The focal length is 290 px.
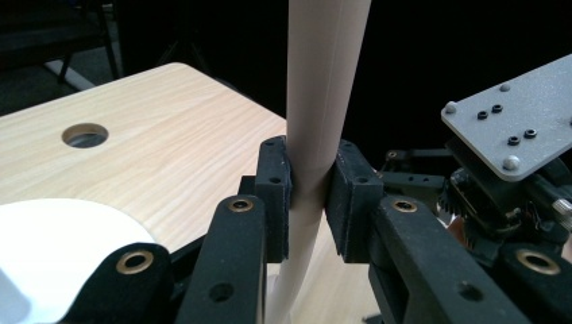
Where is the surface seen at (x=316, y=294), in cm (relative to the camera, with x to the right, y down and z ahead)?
(3.1, 13.6, 29.8)

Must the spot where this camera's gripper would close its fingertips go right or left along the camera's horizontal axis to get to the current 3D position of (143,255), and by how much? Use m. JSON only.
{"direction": "left", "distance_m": 0.039}

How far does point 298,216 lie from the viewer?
107 millimetres

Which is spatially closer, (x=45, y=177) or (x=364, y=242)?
(x=364, y=242)

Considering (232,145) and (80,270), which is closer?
(80,270)

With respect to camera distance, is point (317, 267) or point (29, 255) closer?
point (29, 255)

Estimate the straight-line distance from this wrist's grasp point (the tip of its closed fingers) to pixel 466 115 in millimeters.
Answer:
107

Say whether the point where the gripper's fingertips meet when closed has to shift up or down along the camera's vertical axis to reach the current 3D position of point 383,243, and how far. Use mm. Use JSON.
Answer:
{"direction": "down", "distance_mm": 19}

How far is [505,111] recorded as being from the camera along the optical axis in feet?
0.501

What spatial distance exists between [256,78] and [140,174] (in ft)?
4.163

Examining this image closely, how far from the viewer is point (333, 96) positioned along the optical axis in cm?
7.6

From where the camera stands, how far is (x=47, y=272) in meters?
0.237

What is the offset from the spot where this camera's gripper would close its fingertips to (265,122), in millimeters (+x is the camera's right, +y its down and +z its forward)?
(-44, -69, 382)

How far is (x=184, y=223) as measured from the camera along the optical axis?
1.034 feet

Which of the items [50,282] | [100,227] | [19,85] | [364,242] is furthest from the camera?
[19,85]

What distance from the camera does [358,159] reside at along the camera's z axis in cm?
9.6

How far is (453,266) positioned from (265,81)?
60.14 inches

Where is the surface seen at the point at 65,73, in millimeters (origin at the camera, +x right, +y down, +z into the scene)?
(-1032, -415, 1361)

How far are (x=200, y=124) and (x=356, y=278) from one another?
0.993 ft

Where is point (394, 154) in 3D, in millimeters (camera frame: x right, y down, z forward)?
(86, -6, 231)

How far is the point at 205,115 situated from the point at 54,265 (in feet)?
0.921

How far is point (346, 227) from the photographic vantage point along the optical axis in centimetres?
8.6

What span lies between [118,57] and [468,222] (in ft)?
6.245

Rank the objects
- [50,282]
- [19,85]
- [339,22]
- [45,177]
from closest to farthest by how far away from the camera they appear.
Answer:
[339,22]
[50,282]
[45,177]
[19,85]

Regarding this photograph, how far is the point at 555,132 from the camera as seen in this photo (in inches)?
5.34

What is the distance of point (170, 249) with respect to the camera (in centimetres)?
28.9

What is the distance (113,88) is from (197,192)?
0.244 meters
